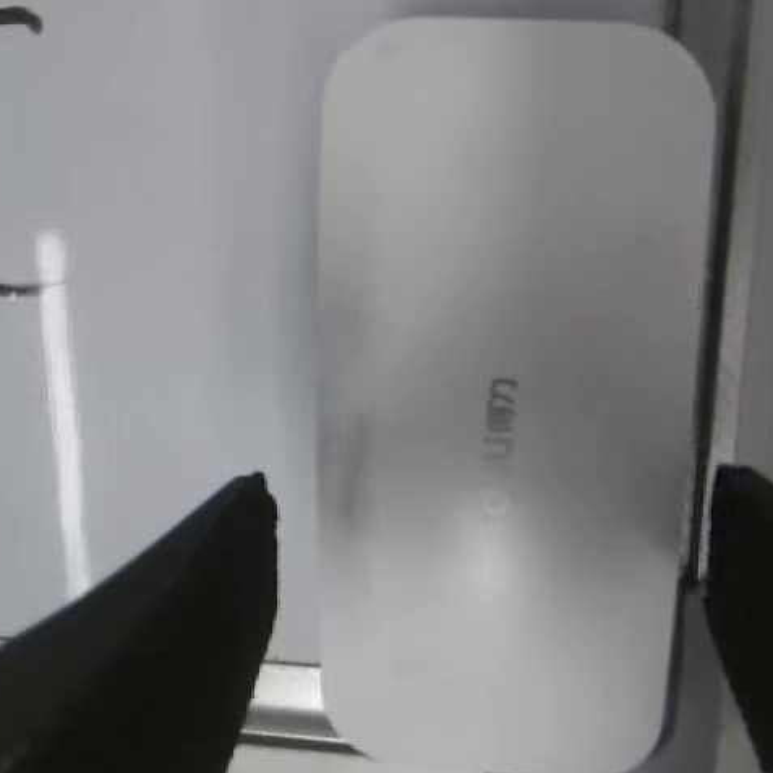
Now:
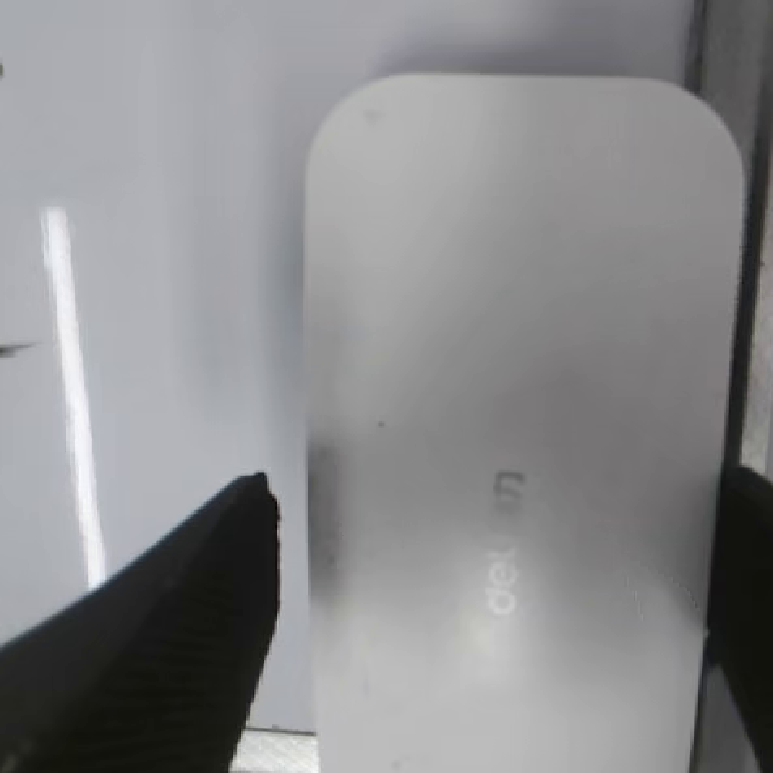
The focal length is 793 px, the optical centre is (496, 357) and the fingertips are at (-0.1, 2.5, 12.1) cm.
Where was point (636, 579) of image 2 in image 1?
[617, 500]
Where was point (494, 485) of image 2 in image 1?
[489, 392]
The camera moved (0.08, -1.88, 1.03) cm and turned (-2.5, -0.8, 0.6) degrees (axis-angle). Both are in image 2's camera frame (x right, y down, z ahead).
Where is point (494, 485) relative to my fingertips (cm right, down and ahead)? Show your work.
In image 1: (489, 392)
Lens distortion: small
Without the rotation = (489, 392) rotated by (2.5, 0.8, -0.6) degrees = (500, 357)
Parallax in y = 357 - 485 = -128 px
Pixels from centre = 357 - 357 = 0 px
Depth = (focal length * move down - pixels from centre * move ahead) / parallax = (793 * (-1.88) - 0 * 1.03) / (-128) = (-1490.84 - 0) / (-128) = -1490.84 / (-128) = 11.6 cm
Right of the camera = (x - centre x) * depth / focal length = (494 - 496) * 11.6 / 793 = 0.0 cm
Down from the camera = (y - centre y) * depth / focal length = (485 - 357) * 11.6 / 793 = 1.9 cm
Offset = (right, down, depth) - fingertips = (0.0, 1.9, 11.6) - (-0.1, 2.5, 12.1) = (0.1, -0.6, -0.5) cm
Between the fingers? yes
